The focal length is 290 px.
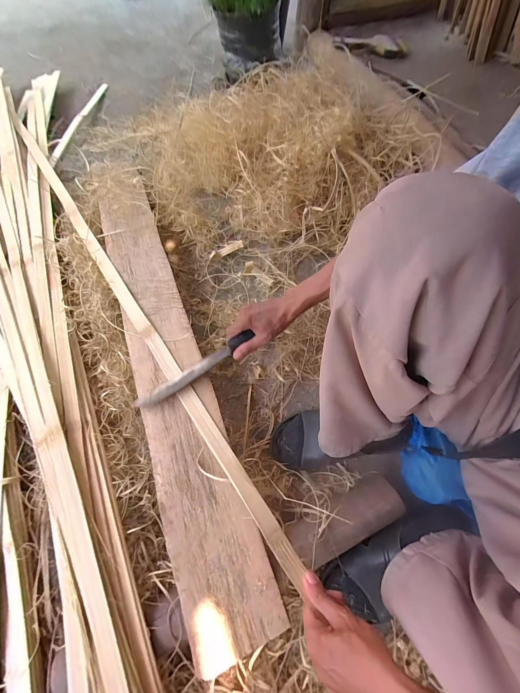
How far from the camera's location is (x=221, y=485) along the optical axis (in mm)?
444

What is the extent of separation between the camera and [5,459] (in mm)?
523

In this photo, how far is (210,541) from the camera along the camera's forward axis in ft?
1.344

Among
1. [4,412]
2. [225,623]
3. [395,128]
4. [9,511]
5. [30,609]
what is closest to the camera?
[225,623]

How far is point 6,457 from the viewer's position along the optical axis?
52.5cm

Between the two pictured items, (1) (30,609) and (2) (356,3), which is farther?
(2) (356,3)

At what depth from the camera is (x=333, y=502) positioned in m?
0.482

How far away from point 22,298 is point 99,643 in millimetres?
633

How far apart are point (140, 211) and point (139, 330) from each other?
0.337 meters

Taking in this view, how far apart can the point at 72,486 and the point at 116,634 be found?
8.17 inches

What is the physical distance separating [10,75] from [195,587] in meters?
1.852

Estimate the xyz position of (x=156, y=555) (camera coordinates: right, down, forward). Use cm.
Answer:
(-17.3, 35.2, 49.0)

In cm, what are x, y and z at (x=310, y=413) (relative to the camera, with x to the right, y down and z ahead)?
(10.1, 13.3, 56.8)

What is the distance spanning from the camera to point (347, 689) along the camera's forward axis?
0.290 m

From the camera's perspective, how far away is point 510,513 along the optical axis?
10.84 inches

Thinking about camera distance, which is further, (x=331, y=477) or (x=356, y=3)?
(x=356, y=3)

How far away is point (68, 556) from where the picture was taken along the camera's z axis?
43.0 centimetres

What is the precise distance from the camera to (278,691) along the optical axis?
41.3cm

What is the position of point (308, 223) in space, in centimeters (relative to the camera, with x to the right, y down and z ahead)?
(12.4, -31.1, 71.7)

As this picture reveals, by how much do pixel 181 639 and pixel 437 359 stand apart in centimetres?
51.3

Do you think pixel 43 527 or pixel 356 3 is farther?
pixel 356 3

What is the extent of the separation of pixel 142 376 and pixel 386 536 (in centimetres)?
49.7

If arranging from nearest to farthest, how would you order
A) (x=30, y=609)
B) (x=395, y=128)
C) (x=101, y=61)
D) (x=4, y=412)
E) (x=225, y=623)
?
(x=225, y=623), (x=30, y=609), (x=4, y=412), (x=395, y=128), (x=101, y=61)
